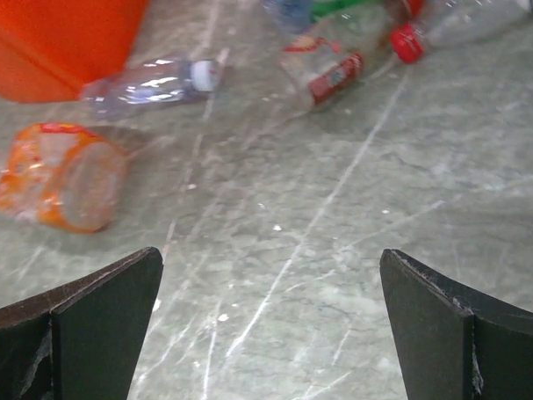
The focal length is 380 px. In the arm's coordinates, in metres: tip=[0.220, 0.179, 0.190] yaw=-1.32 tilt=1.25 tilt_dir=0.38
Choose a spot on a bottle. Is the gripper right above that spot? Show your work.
Bottle: pixel (170, 79)
Where the gripper would land: (360, 306)
Error right in the image ≈ -0.178 m
Error up in the image ≈ 0.239 m
Image right, in the arm's axes = (cos(yaw), sin(yaw)) = (cos(-1.32), sin(-1.32)) = (0.248, -0.969)
Image up, in the arm's axes = (-sin(yaw), cos(yaw)) = (0.969, 0.248)
Move = error right × image right + error up × image up = -0.178 × (0.248, -0.969) + 0.239 × (0.969, 0.248) = (0.187, 0.232) m
New position = tip + move = (0.220, 0.179) + (0.187, 0.232) = (0.407, 0.411) m
Distance to move = √(0.187² + 0.232²) = 0.298 m
Lined up (within 0.02 m)? 0.298 ≥ 0.02, so no
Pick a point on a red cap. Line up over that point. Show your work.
Red cap: pixel (406, 44)
Where the gripper would land: (360, 306)
Error right in the image ≈ 0.062 m
Error up in the image ≈ 0.225 m
Image right, in the arm's axes = (cos(yaw), sin(yaw)) = (cos(-1.32), sin(-1.32)) = (0.248, -0.969)
Image up, in the arm's axes = (-sin(yaw), cos(yaw)) = (0.969, 0.248)
Move = error right × image right + error up × image up = 0.062 × (0.248, -0.969) + 0.225 × (0.969, 0.248) = (0.233, -0.004) m
New position = tip + move = (0.220, 0.179) + (0.233, -0.004) = (0.453, 0.175) m
Distance to move = √(0.233² + (-0.004)²) = 0.233 m
Lined up before moving (within 0.02 m)? 0.233 ≥ 0.02, so no
